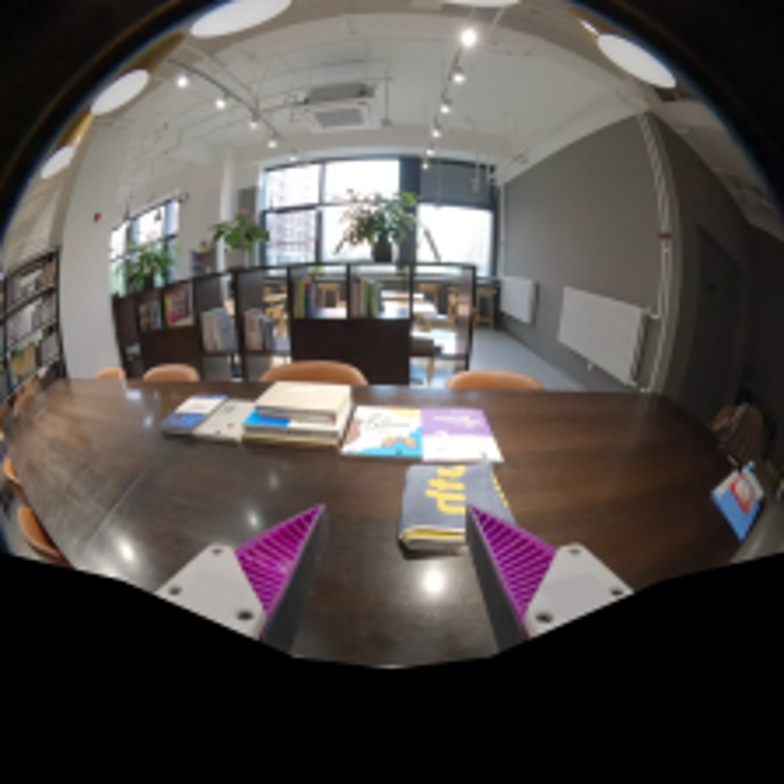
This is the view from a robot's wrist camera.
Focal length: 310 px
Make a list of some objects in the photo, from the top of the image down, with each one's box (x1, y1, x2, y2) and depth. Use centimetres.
green potted plant: [336, 189, 416, 262]; 162.6 cm
green potted plant: [214, 210, 270, 266]; 175.6 cm
black bookshelf: [112, 262, 476, 385]; 198.7 cm
white radiator: [500, 276, 536, 322]; 476.2 cm
white radiator: [556, 287, 648, 385]; 230.4 cm
orange chair: [259, 360, 368, 385]; 114.5 cm
orange chair: [144, 364, 200, 382]; 114.5 cm
orange chair: [448, 371, 542, 392]; 111.2 cm
thick cream book: [256, 382, 350, 424]; 75.2 cm
blue and white book: [161, 396, 228, 434]; 80.2 cm
blue and white book: [242, 399, 354, 444]; 70.6 cm
purple book: [420, 410, 504, 462]; 74.6 cm
dark gray book: [399, 462, 514, 550]; 51.1 cm

